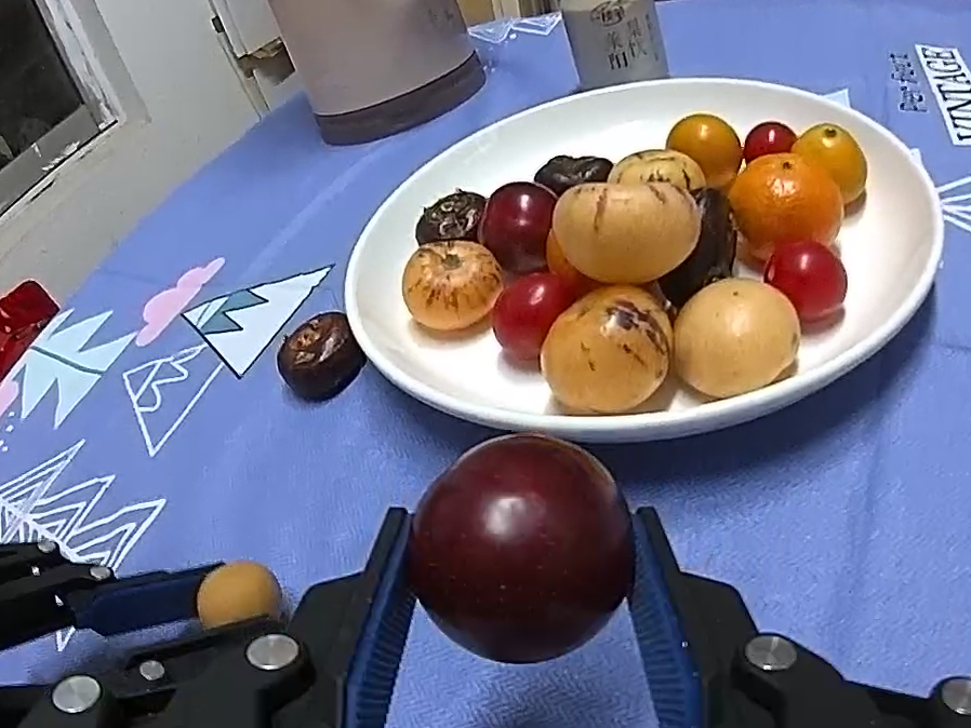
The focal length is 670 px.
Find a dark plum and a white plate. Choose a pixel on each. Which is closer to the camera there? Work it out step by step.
Dark plum: pixel (519, 546), depth ≈ 10.1 cm
White plate: pixel (906, 291), depth ≈ 19.7 cm
Depths: 10.1 < 19.7
Answer: dark plum
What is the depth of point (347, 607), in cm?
9.0
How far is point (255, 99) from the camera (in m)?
1.495
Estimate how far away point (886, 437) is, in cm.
19.5
